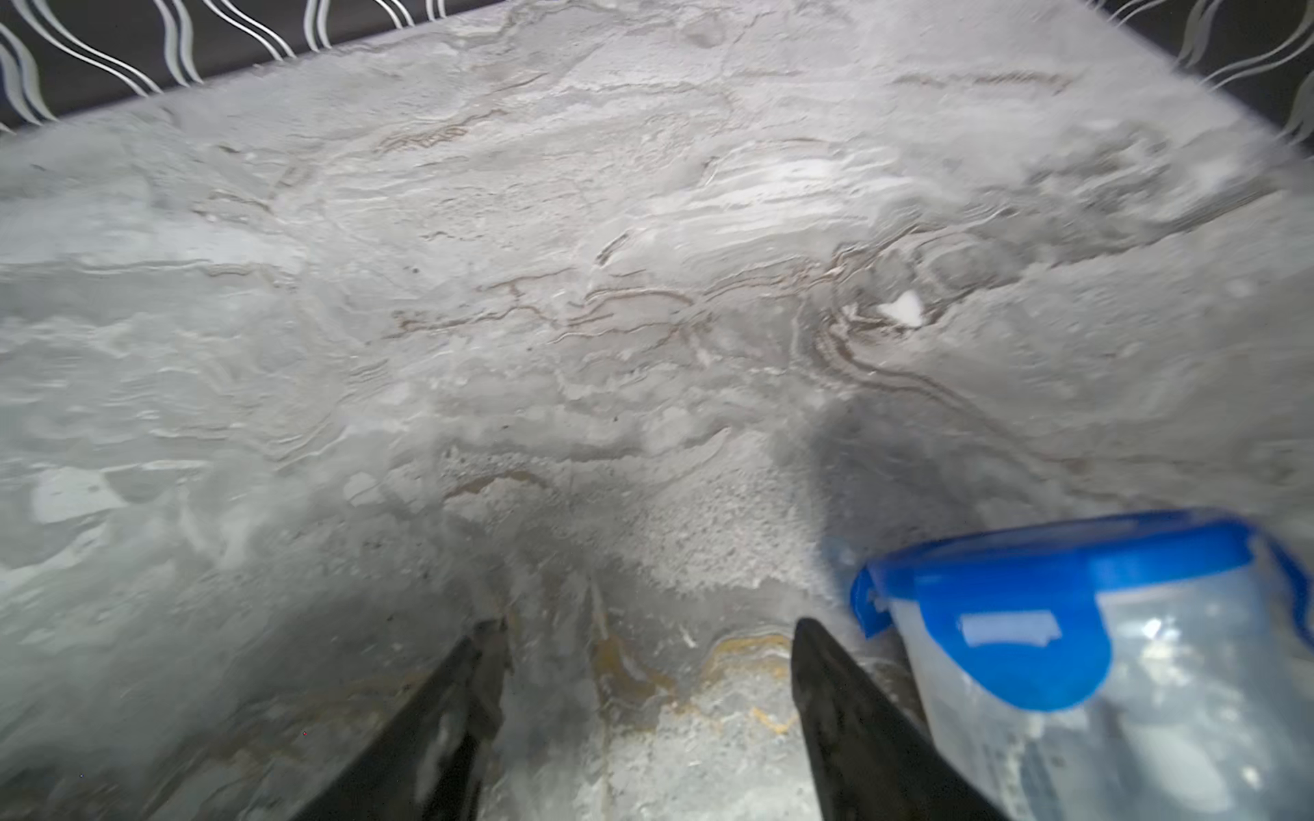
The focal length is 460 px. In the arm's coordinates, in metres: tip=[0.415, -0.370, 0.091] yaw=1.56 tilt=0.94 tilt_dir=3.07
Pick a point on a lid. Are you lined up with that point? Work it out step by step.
Lid: pixel (1001, 588)
Spot straight below the gripper: (631, 644)
Gap right in the image: about 0.076 m
Gap up in the image: about 0.010 m
Image right, in the arm's axes = (cos(yaw), sin(yaw)) = (cos(1.56), sin(1.56)) = (0.011, 1.000)
Image up, in the arm's axes = (-sin(yaw), cos(yaw)) = (-1.000, 0.011)
Move = gap right * image right + gap up * image up = 0.076 * (0.011, 1.000) + 0.010 * (-1.000, 0.011) = (-0.009, 0.076) m
New position = tip + move = (0.415, -0.370) + (-0.009, 0.076) = (0.406, -0.294) m
Distance to move = sqrt((-0.009)^2 + 0.076^2) = 0.077 m
Lined up (within 0.02 m)? 0.077 >= 0.02, so no
